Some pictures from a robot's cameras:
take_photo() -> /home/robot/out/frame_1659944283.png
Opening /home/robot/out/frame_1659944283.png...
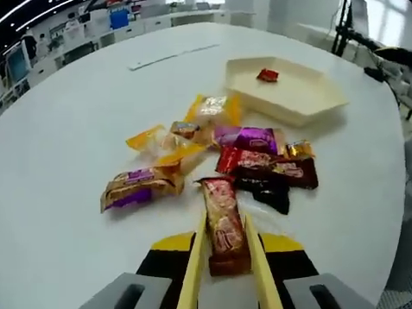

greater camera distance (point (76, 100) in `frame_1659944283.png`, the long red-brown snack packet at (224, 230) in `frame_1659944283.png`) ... point (76, 100) in `frame_1659944283.png`
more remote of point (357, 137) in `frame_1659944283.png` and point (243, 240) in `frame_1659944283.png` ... point (357, 137) in `frame_1659944283.png`
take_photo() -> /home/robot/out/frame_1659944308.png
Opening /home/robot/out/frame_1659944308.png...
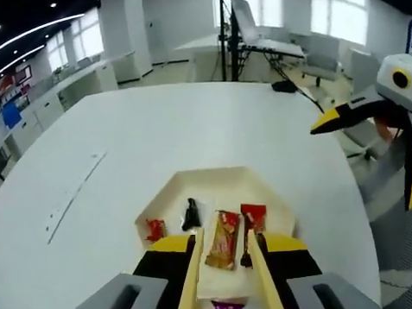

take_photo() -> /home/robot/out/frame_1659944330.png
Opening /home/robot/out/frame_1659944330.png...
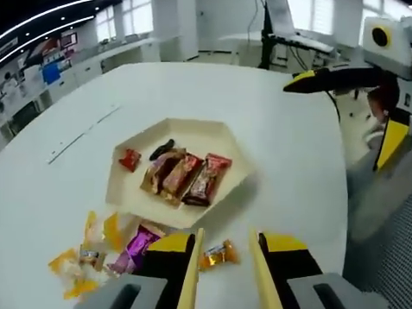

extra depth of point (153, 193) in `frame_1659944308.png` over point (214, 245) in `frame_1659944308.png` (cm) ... 10
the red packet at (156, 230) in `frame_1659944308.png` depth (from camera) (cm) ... 23
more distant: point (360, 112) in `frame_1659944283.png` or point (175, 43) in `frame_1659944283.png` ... point (175, 43) in `frame_1659944283.png`
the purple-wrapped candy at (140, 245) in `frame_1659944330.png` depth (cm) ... 17
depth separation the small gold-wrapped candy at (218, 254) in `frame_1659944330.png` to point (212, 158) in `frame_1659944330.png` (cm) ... 10
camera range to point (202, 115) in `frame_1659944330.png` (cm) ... 40
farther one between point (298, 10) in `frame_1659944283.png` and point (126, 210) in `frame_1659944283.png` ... point (298, 10) in `frame_1659944283.png`
